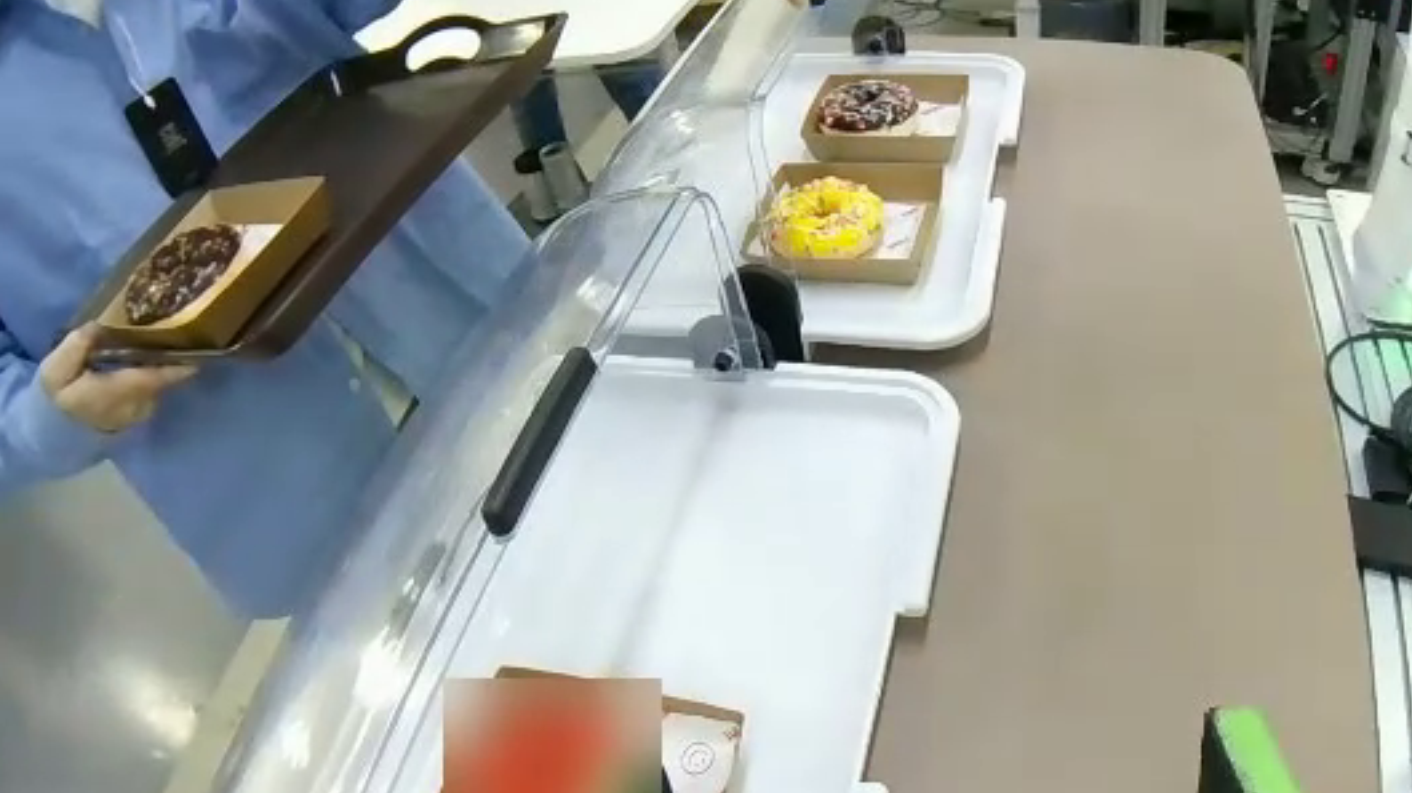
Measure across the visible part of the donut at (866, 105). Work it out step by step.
Actual span: about 8.9 cm
Opposite edges: (820, 105), (916, 105)
Span in the image = 916 - 820 = 96 px
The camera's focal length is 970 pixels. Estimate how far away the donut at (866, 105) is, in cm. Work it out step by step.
Distance from the camera = focal length * actual span / span in the image = 970 * 8.9 / 96 = 89.9 cm
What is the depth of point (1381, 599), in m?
0.666
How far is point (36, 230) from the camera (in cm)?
44.2
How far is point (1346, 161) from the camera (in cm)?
229.7
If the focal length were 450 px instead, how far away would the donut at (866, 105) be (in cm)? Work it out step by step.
Distance from the camera = focal length * actual span / span in the image = 450 * 8.9 / 96 = 41.7 cm
